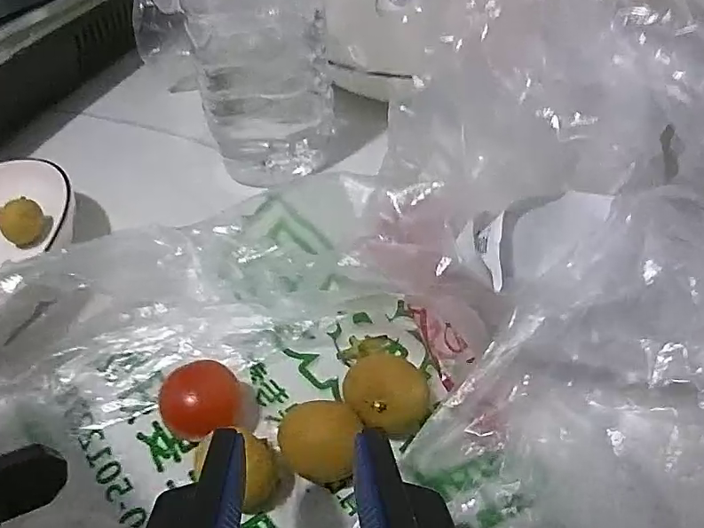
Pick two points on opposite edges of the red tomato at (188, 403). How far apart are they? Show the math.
True size ≈ 2.7 cm
Endpoints: (161, 416), (237, 382)
Apparent size = √((237 − 161)² + (416 − 382)²) = 83 px
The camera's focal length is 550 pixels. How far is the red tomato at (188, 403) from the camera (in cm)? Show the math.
Depth = focal length × true size ÷ apparent size = 550 × 2.7 ÷ 83 = 17.9 cm
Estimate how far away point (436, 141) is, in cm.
18.0
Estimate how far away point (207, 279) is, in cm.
21.5
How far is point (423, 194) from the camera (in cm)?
17.2
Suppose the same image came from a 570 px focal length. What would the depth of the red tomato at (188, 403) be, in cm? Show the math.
Depth = focal length × true size ÷ apparent size = 570 × 2.7 ÷ 83 = 18.5 cm
